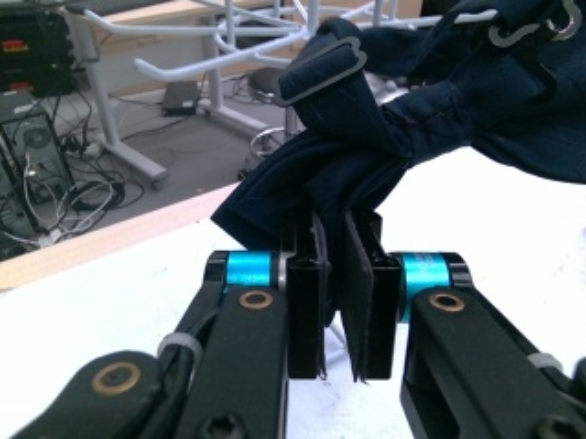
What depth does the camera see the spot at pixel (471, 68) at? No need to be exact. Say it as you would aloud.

ten centimetres

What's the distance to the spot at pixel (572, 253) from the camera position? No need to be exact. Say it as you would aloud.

thirty-seven centimetres

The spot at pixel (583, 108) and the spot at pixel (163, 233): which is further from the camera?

the spot at pixel (163, 233)

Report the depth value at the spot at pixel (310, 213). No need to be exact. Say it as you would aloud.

eleven centimetres

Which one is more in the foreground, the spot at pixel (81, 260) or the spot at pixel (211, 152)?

the spot at pixel (81, 260)

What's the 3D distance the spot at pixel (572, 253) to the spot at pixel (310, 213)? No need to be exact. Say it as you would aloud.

thirty-seven centimetres

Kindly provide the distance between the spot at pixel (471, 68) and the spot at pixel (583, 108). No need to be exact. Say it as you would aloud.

three centimetres

